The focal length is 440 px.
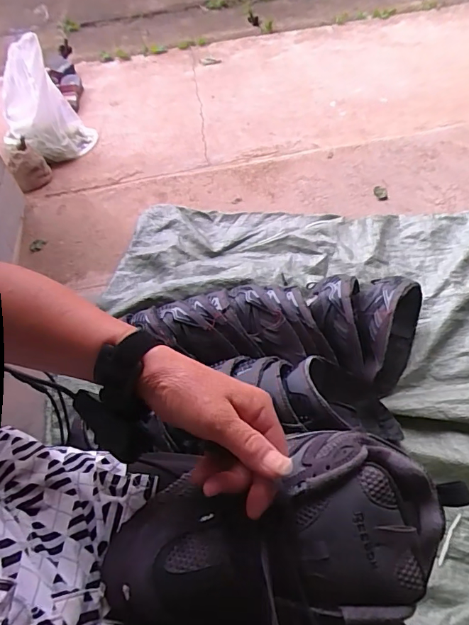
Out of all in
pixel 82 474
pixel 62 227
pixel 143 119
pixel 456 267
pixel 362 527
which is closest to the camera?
pixel 362 527

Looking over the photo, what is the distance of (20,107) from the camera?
119.8 cm

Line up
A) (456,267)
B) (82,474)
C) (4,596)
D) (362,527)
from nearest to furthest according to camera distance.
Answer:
(4,596), (362,527), (82,474), (456,267)

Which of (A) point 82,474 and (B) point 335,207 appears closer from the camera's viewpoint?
(A) point 82,474

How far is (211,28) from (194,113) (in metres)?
0.664

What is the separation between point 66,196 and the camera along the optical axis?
1187 mm

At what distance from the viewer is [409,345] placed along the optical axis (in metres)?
0.894

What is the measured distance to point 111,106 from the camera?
1.455 meters

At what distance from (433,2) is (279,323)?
6.785 ft

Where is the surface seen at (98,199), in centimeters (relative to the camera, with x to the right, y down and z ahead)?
(-36.1, -30.2, 116.7)

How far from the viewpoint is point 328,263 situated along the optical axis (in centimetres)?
99.8

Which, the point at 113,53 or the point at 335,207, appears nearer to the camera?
the point at 335,207

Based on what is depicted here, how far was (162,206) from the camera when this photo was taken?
1.097 meters

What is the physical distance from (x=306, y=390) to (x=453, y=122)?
1.145m

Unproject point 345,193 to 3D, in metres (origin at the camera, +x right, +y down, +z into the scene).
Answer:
(0.299, -0.321, 1.179)

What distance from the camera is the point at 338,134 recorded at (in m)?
1.359

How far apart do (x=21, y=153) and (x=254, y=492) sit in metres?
1.143

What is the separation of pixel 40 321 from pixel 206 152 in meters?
1.055

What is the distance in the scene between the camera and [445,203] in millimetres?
1168

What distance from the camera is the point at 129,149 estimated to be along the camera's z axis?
133.3 centimetres

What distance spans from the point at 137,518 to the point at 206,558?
72mm

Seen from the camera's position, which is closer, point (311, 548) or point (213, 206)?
point (311, 548)

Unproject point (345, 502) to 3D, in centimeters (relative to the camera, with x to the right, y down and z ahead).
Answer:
(7.5, 12.9, 30.0)
